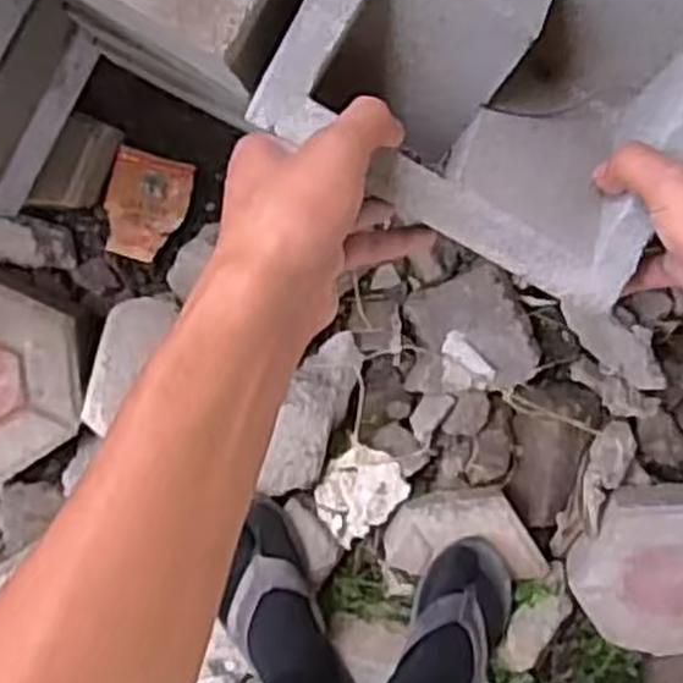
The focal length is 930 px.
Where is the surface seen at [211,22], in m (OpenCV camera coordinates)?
(-0.054, -0.137, 0.401)

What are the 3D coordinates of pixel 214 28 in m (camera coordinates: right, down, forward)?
(-0.054, -0.135, 0.401)

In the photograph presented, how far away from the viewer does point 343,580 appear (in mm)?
1069

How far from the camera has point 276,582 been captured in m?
0.969

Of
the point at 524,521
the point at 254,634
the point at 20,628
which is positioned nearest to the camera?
the point at 20,628

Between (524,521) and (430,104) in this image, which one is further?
(524,521)

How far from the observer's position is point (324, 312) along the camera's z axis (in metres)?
0.402

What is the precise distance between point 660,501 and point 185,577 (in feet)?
2.706

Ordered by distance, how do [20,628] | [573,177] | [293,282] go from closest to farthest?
[20,628] < [293,282] < [573,177]

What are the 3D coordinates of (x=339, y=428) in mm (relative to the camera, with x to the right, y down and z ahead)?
(0, 98, 1071)

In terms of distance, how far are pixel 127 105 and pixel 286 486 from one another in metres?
0.437

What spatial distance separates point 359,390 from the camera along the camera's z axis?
1.044 meters

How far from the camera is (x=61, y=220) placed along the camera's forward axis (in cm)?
101.9

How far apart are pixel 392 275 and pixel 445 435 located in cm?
19.5

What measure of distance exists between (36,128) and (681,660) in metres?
0.914

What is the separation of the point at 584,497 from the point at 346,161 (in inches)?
30.44

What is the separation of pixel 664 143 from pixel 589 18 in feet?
0.258

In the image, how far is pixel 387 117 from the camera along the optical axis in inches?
16.12

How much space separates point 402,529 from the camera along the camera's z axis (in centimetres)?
105.0

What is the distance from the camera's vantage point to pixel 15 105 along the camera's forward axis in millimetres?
809

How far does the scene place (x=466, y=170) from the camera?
17.05 inches

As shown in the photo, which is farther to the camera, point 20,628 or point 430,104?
point 430,104
